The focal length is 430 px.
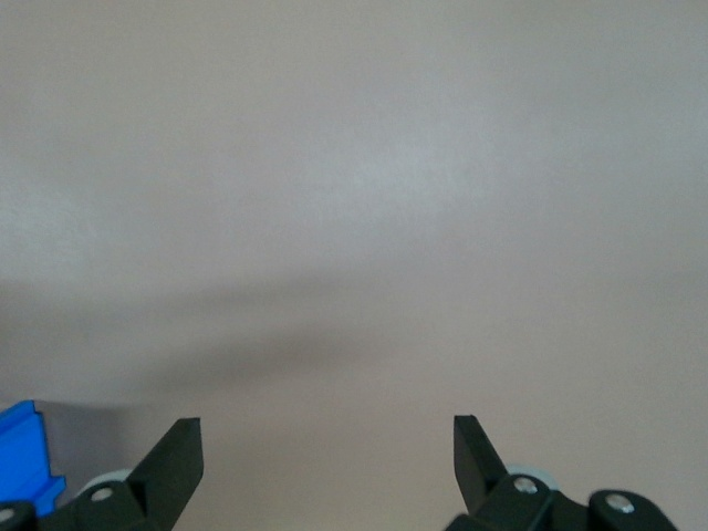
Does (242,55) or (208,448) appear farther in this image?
(208,448)

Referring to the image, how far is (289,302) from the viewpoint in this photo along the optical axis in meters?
0.597

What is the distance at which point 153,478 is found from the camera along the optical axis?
0.114 metres

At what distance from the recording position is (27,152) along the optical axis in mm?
562

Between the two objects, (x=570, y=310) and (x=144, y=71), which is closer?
(x=144, y=71)

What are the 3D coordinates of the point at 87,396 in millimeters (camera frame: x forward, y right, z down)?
(603, -382, 184)

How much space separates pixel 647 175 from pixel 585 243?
127 millimetres

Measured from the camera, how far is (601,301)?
611mm

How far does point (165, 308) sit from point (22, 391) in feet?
0.780

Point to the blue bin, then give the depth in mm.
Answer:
[23,454], 559 mm

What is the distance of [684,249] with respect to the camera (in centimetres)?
60.6

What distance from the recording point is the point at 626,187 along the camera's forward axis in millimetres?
593

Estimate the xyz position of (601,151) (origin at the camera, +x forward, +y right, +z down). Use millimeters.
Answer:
(586, 337, -161)

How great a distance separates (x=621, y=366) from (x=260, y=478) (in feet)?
1.820

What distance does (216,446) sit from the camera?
2.025ft

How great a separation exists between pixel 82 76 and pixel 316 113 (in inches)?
12.15

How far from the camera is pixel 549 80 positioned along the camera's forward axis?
573 millimetres

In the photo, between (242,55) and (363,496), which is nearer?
(242,55)
